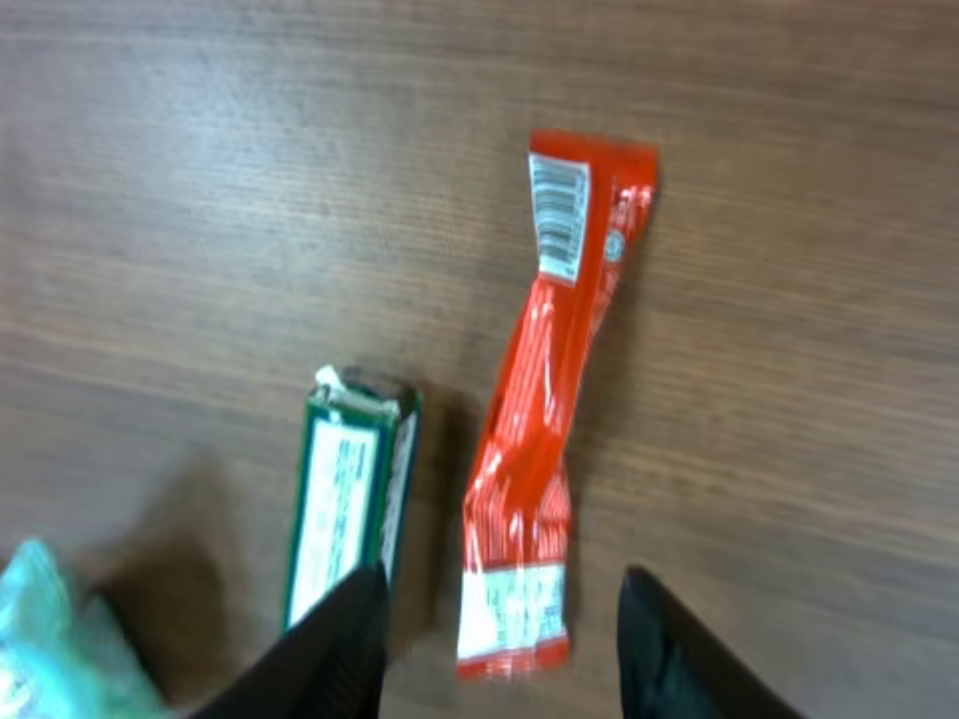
<question>What distance along the pointing axis separates the jaws from the teal packet near 24,656, in m?</question>
<answer>0.052</answer>
<question>how far left right up down to get on the orange packet near 594,176
Report lengths in m. Positive means right and up.</question>
<answer>[+0.023, +0.044]</answer>
<question>To get my fingers lined up with the teal packet near 24,656, which way and how far do I move sideways, in m? Positive means right.</question>
<answer>-0.129</answer>
<question>Would moving the gripper 0.04 m in its pointing direction leave it still before the orange packet near 594,176? Reply YES or NO.</question>
<answer>YES.</answer>
<question>In the wrist camera image, does the gripper need to move up or down to point straight at the teal packet near 24,656?</question>
<answer>down</answer>
